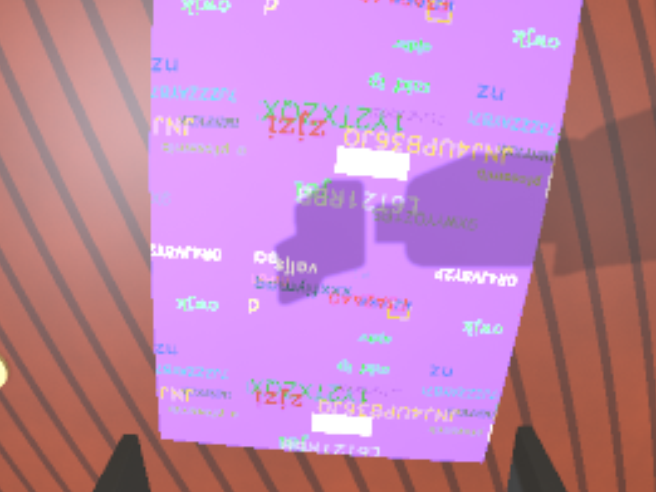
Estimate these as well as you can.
> Need depth of the book located at (348, 176) from the camera.
Approximately 222mm.
> What distance is point (328, 335) from the camera at?
Approximately 244mm.
> More than 100mm between the camera and point (36, 119)? Yes or no?
Yes.
> What's the depth to point (179, 412)?
Approximately 257mm.
> From point (632, 478), how far is the book located at (348, 176)?
Approximately 213mm.
> From where this photo was taken, how far away is point (49, 1)?
Approximately 218mm.
> 100mm — is point (348, 124) closer than that to the camera? Yes or no?
No.
> what depth is point (26, 149) at
Approximately 238mm.
